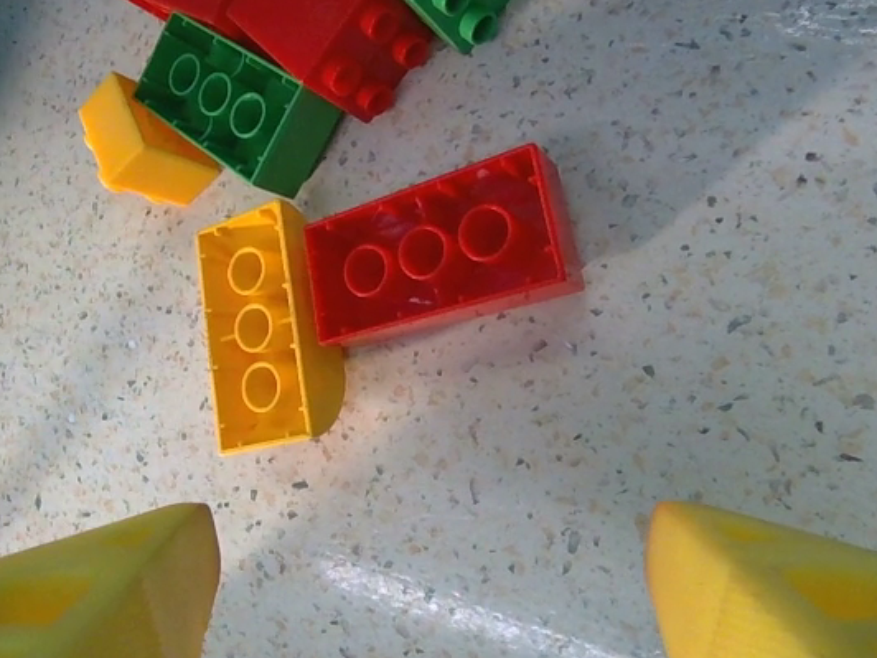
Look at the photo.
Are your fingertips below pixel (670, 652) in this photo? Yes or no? No.
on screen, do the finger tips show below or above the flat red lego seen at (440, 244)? Below.
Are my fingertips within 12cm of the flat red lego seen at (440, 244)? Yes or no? Yes.
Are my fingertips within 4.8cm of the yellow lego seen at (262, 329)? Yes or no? No.
